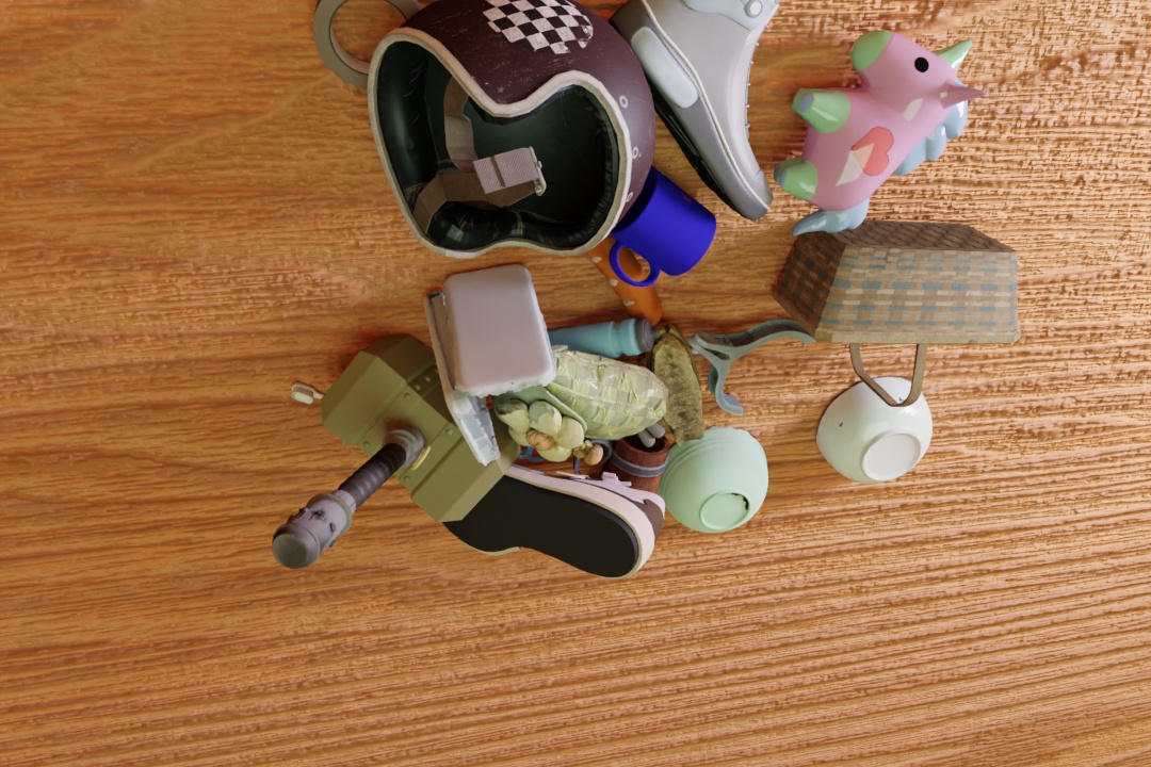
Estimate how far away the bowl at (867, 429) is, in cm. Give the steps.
Edges: (816, 431), (932, 431)
Actual span ≈ 15.0 cm
Span in the image = 932 - 816 = 116 px
Focal length ≈ 980 px
Depth = focal length · actual span / span in the image = 980 · 15.0 / 116 = 126.7 cm
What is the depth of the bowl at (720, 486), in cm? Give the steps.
Edges: (660, 480), (768, 480)
Actual span ≈ 13.8 cm
Span in the image = 768 - 660 = 108 px
Depth = focal length · actual span / span in the image = 980 · 13.8 / 108 = 125.2 cm
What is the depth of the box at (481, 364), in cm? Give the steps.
Edges: (453, 275), (495, 460)
Actual span ≈ 18.8 cm
Span in the image = √((495 - 453)² + (460 - 275)²) = 190 px
Depth = focal length · actual span / span in the image = 980 · 18.8 / 190 = 97.0 cm
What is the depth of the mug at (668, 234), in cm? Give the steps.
Edges: (688, 194), (631, 286)
Actual span ≈ 10.9 cm
Span in the image = √((688 - 631)² + (286 - 194)²) = 108 px
Depth = focal length · actual span / span in the image = 980 · 10.9 / 108 = 98.9 cm
